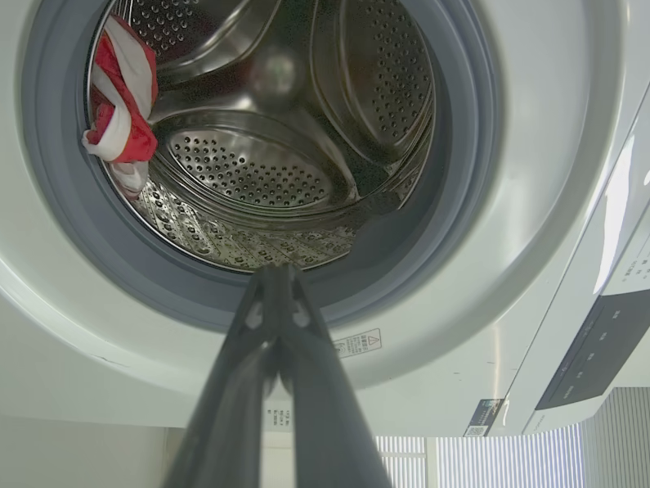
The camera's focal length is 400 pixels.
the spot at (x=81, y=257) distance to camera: 335 millimetres
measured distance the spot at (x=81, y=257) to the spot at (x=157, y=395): 164 millimetres
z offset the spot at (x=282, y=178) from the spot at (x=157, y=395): 320 millimetres
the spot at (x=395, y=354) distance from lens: 398 millimetres
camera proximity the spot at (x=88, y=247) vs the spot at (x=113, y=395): the spot at (x=88, y=247)
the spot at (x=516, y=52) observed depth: 269 millimetres
